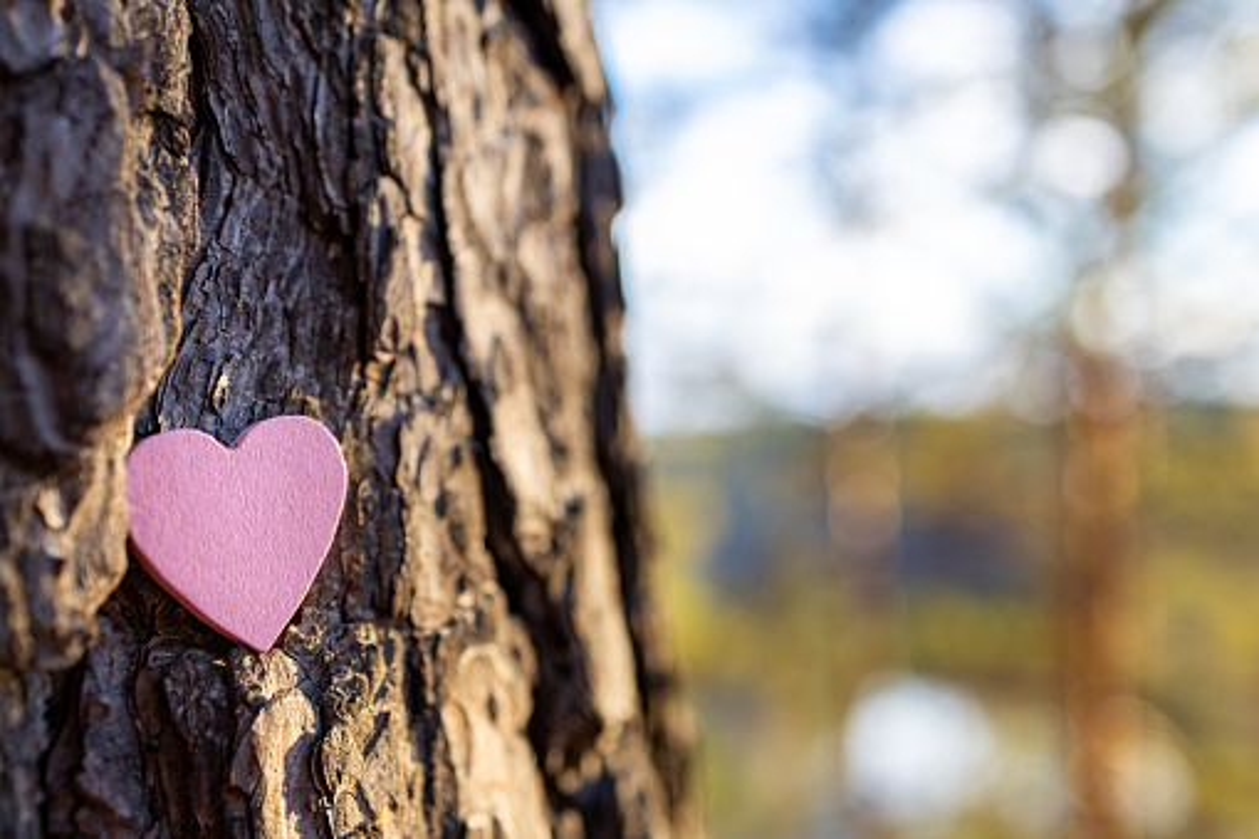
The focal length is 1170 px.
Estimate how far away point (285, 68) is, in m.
0.28
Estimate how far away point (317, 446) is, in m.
0.28
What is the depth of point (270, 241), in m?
0.28
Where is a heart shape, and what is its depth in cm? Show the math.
Pixel: (238, 520)
Endpoints: (169, 590), (325, 429)
Size in the image = √((325 − 169)² + (590 − 429)²) = 224 px
Real size ≈ 5.0 cm
Distance = focal length × real size ÷ size in the image = 1170 × 5.0 ÷ 224 = 26.1 cm
